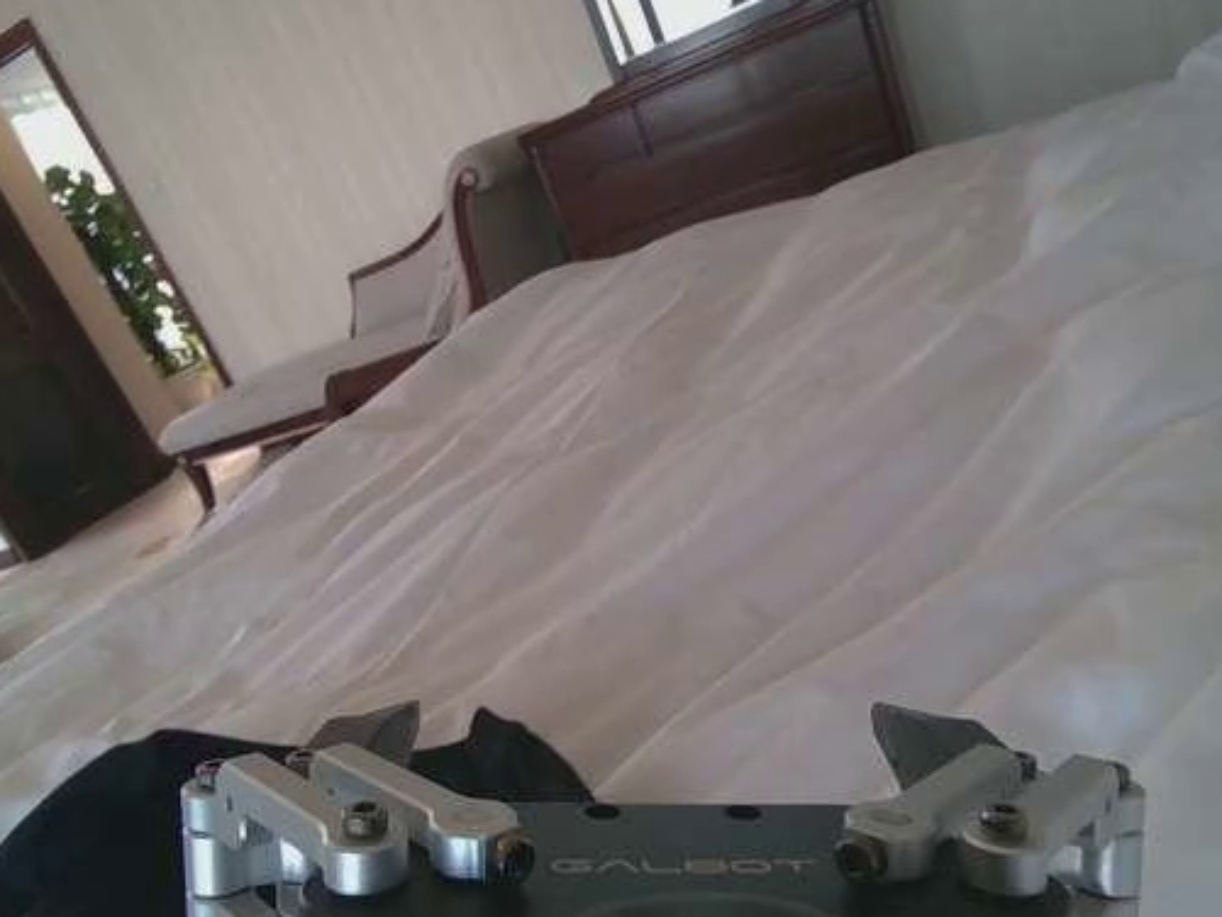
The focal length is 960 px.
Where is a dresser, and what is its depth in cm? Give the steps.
Pixel: (779, 110)
Edges: (549, 199), (894, 63)
Size in the image = sqrt((894 - 549)^2 + (199 - 63)^2) = 371 px
True size: about 111.1 cm
Depth = focal length * true size / size in the image = 960 * 111.1 / 371 = 287.5 cm
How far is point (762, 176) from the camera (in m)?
2.862
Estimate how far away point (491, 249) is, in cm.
307.1
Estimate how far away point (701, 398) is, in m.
0.773
